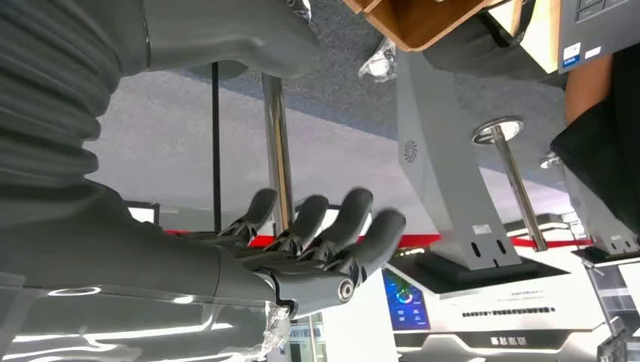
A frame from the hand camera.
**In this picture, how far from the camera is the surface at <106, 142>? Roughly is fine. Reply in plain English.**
Maybe 6ft.

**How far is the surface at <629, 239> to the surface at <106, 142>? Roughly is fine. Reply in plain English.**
The distance is about 13ft.

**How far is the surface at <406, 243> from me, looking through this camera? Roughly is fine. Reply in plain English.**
4ft, roughly.

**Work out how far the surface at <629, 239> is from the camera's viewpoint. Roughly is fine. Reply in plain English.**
It's about 9ft away.

